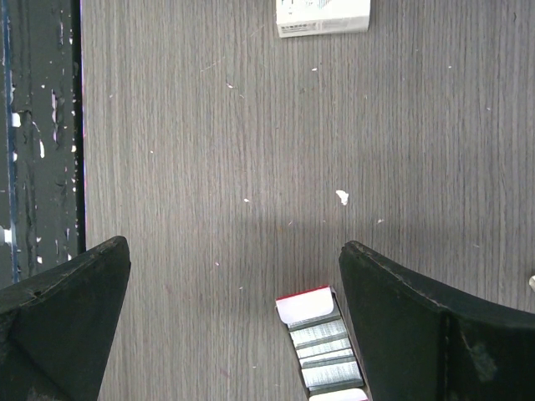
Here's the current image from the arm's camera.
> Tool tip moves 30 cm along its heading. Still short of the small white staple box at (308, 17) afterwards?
No.
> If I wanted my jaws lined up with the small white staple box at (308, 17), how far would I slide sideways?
The arm's lateral step to align the jaws with the small white staple box at (308, 17) is 4.3 cm right.
